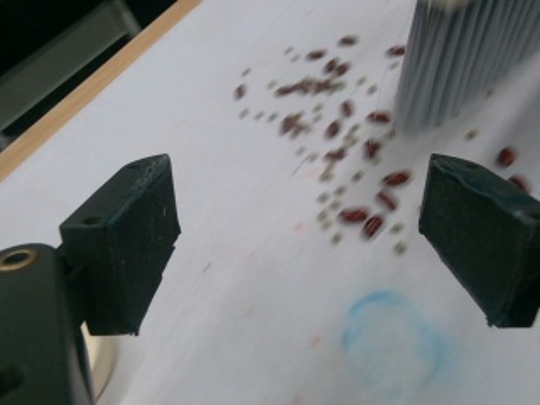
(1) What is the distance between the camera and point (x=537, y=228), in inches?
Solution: About 2.6 in.
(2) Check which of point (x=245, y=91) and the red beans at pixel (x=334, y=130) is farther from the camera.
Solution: Point (x=245, y=91).
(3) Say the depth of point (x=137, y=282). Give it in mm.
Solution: About 86 mm.
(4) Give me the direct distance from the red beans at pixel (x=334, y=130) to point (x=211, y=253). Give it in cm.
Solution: About 12.6 cm.
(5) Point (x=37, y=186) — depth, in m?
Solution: About 0.347 m.
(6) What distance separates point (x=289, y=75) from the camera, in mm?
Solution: About 335 mm.
